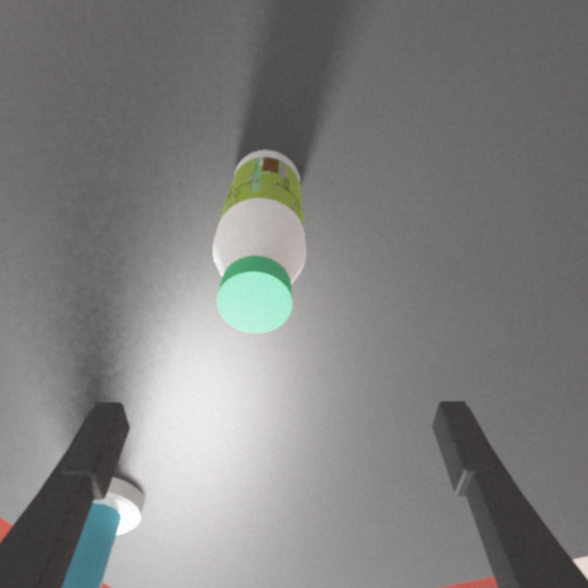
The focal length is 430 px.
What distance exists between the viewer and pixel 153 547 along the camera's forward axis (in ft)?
1.82

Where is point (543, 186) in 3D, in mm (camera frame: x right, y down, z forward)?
(172, -74, 293)

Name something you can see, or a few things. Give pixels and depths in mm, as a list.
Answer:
- bottle (260, 243): 183 mm

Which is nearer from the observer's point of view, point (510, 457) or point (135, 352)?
point (135, 352)

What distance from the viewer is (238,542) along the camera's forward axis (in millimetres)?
552

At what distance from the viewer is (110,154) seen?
0.28m

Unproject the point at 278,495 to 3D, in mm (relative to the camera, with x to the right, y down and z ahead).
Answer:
(-18, 233, 495)

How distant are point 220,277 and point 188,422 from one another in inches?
6.81

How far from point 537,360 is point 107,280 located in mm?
374

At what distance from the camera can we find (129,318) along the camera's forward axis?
0.35 m

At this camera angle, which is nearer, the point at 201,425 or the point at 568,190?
the point at 568,190

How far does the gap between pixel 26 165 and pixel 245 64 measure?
15.7cm

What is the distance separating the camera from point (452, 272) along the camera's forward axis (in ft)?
1.08

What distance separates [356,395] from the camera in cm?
40.5

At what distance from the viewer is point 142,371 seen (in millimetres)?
382

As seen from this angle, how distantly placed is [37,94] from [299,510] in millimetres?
485

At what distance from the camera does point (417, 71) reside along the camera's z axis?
25.2 cm

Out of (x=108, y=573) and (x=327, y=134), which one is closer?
(x=327, y=134)
